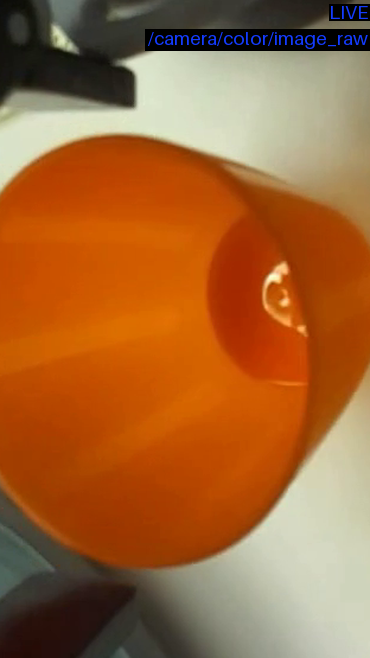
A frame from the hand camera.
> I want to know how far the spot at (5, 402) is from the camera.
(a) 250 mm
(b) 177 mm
(b)
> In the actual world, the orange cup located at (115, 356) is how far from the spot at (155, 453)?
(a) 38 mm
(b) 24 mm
(b)
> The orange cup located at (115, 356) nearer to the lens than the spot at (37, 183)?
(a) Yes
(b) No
(b)
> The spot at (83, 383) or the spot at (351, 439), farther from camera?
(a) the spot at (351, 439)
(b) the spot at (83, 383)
(a)
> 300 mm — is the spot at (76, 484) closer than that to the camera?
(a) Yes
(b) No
(a)
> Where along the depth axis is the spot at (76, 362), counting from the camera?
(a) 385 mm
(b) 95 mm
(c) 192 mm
(c)
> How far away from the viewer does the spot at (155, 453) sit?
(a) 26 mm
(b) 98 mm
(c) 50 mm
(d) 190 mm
(d)
